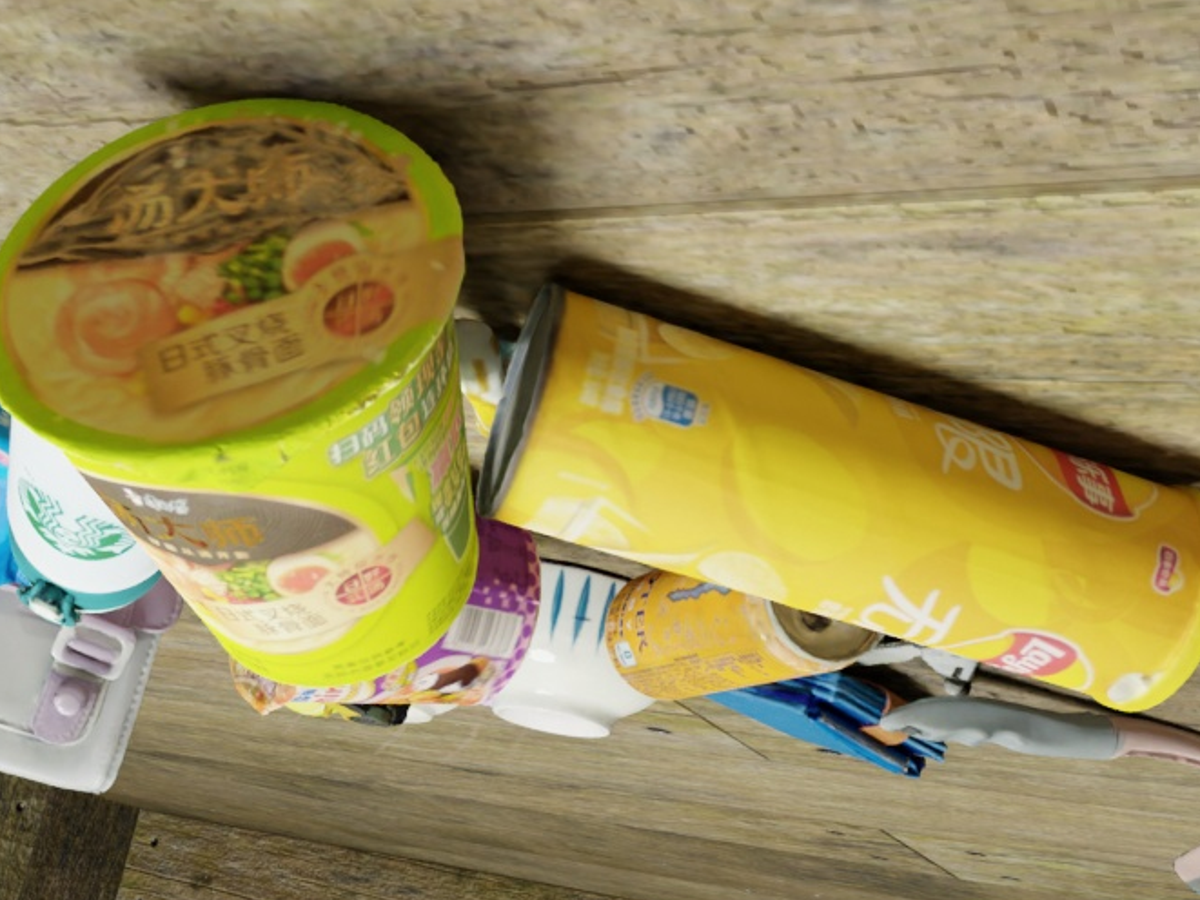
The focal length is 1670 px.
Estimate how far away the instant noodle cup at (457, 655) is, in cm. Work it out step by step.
Opposite edges: (255, 710), (536, 550)
Real size ≈ 13.1 cm
Size in pixels = √((536 − 255)² + (710 − 550)²) = 323 px
Distance from the camera = focal length × real size / size in pixels = 1670 × 13.1 / 323 = 67.7 cm
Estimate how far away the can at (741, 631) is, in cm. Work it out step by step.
Opposite edges: (612, 597), (852, 663)
Real size ≈ 10.0 cm
Size in pixels = √((852 − 612)² + (663 − 597)²) = 249 px
Distance from the camera = focal length × real size / size in pixels = 1670 × 10.0 / 249 = 67.1 cm
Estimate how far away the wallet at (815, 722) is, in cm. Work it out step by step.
Opposite edges: (735, 689), (941, 761)
Real size ≈ 11.3 cm
Size in pixels = √((941 − 735)² + (761 − 689)²) = 218 px
Distance from the camera = focal length × real size / size in pixels = 1670 × 11.3 / 218 = 86.6 cm
